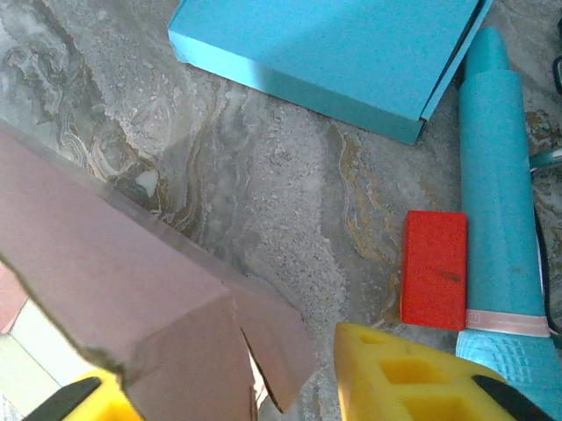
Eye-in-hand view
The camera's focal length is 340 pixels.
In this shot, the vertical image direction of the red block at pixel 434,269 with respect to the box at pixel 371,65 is down.
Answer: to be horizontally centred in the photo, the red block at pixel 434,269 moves left.
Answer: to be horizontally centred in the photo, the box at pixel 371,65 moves left.
